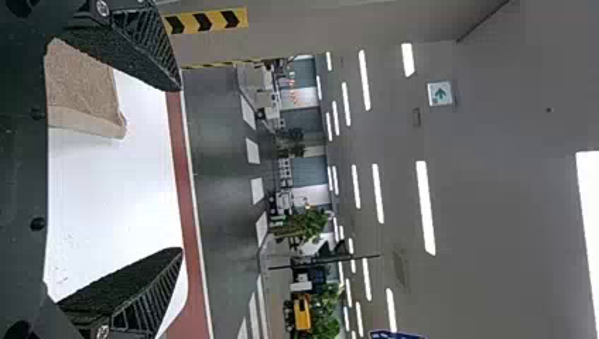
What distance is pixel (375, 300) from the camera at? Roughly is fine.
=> 7.9 metres
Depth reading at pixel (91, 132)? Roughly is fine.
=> 0.3 metres
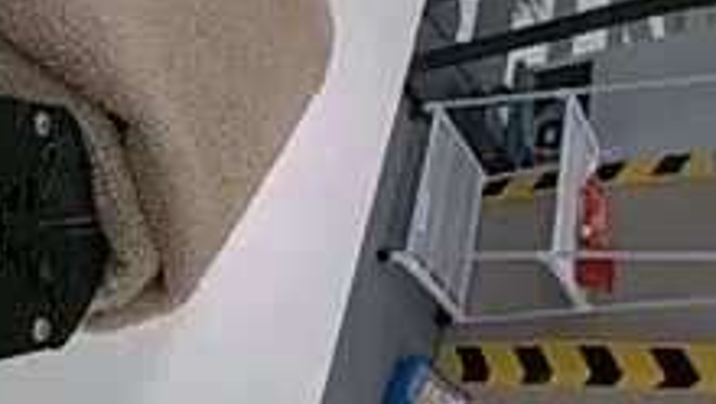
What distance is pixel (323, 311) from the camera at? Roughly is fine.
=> 0.4 metres
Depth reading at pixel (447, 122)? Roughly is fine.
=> 2.2 metres
